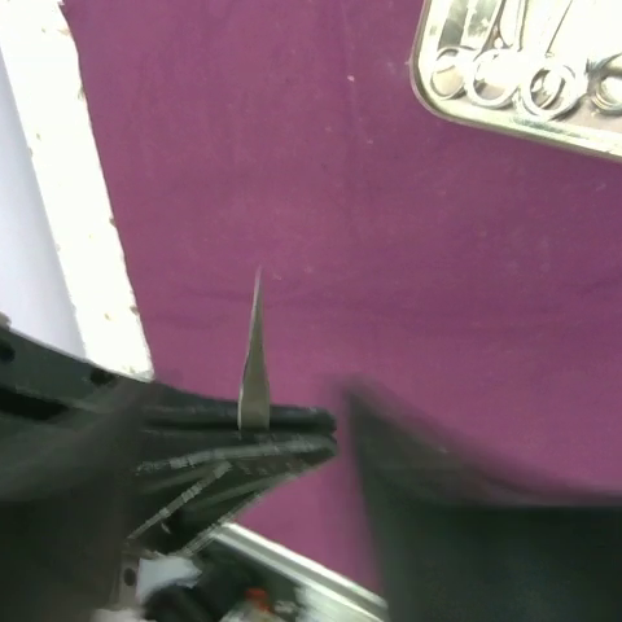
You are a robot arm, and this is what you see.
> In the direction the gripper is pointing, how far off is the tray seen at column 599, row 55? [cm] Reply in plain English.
For the fingertips to be even with the tray seen at column 599, row 55, the arm must advance 17.9 cm.
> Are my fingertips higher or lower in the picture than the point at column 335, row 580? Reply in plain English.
The fingertips are higher in the picture.
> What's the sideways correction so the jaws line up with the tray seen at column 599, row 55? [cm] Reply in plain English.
Seen from the wrist camera, the tray seen at column 599, row 55 is offset from the fingertips by 17.5 cm to the right.
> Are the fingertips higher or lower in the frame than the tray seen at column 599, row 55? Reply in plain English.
In the frame, the fingertips appear lower than the tray seen at column 599, row 55.
